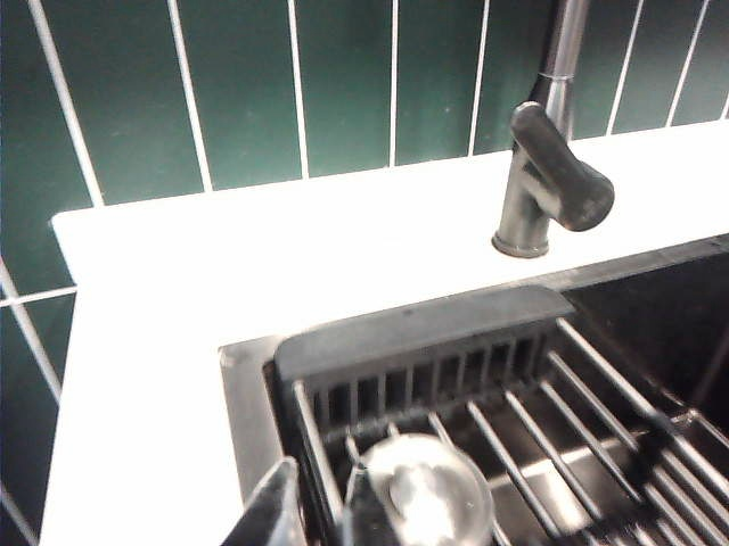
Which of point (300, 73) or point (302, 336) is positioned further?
point (300, 73)

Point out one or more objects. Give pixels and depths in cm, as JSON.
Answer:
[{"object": "slatted drain rack", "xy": [546, 431], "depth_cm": 38.0}]

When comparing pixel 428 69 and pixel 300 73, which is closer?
pixel 300 73

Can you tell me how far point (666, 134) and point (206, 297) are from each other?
47.9 centimetres

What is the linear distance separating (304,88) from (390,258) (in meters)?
0.149

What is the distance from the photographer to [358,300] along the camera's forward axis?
1.258 ft

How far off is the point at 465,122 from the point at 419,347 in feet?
0.718

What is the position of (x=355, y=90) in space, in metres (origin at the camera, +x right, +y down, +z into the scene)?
(-0.014, -0.143, 0.402)

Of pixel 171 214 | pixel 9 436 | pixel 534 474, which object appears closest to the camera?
pixel 534 474

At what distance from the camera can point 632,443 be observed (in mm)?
316

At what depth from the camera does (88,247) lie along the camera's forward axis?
38.7 cm

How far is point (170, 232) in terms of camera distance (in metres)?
0.404

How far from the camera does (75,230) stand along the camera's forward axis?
1.241 feet

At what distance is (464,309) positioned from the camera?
365 millimetres

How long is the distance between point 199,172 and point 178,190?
0.072ft

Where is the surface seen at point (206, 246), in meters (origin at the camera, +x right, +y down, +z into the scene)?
(-0.136, -0.023, 0.421)

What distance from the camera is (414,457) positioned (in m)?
0.331

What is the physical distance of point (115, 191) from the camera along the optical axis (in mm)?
380
